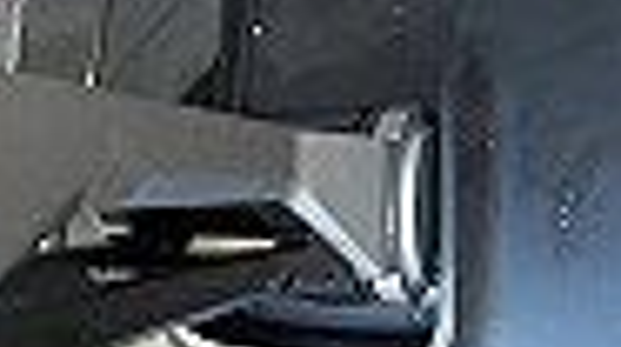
[request] Which is nearer to us in this shot, the point at (150, 70) or the point at (383, 170)? Use a full sentence.
[reply] Of the point at (150, 70) and the point at (383, 170), the shallower in depth is the point at (383, 170).
[request] Could you estimate how far the point at (604, 210) is from the camera (cm)? Roughly is fine. Use a full sentence.
[reply] From the viewpoint of this photo, the point at (604, 210) is 35 cm away.
[request] Work out how far the point at (383, 170) is from the point at (584, 190). [cm] Roughly is fine. Use a full sentence.
[reply] The distance from the point at (383, 170) to the point at (584, 190) is 14 cm.
[request] Give the 3D distance separating the point at (350, 56) and the point at (156, 296). [cm] Roughly is fine. Use a full sentence.
[reply] distance from the point at (350, 56) to the point at (156, 296) is roughly 33 cm
[request] The point at (350, 56) is how far from the camera (cm)? Roughly is fine. Use a full sentence.
[reply] By my estimate, the point at (350, 56) is 47 cm from the camera.
